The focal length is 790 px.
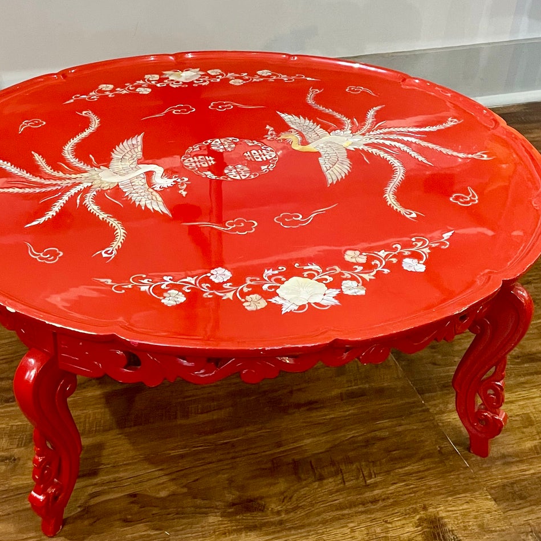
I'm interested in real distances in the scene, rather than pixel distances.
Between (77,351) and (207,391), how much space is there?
54cm

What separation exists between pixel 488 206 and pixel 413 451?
0.46 metres

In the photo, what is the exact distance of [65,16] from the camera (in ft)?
6.64

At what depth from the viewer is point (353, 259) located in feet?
3.58

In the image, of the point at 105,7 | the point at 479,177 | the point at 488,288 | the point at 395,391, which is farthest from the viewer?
the point at 105,7

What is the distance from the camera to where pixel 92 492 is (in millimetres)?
1287

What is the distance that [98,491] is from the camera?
1.29 meters

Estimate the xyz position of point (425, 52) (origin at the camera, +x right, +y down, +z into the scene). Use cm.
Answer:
(47, -66, 242)

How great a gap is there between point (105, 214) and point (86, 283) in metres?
0.17

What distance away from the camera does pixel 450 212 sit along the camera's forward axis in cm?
120

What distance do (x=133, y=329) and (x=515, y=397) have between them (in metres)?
0.87

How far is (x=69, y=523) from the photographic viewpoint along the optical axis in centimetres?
124

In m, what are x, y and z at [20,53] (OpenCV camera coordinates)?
(-0.66, -0.57, 2.04)

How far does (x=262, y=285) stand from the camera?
1.03 m

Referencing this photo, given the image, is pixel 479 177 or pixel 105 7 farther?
pixel 105 7

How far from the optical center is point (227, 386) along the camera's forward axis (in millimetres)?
1530

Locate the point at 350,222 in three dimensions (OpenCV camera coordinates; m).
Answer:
(0.12, -0.07, 1.17)

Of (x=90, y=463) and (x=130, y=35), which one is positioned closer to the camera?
(x=90, y=463)

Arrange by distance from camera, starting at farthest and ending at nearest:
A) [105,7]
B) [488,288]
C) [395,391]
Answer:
[105,7]
[395,391]
[488,288]

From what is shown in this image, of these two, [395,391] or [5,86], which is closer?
[395,391]

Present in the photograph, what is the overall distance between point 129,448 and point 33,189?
480mm

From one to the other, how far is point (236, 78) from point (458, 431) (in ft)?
2.67

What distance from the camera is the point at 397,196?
1.24 m
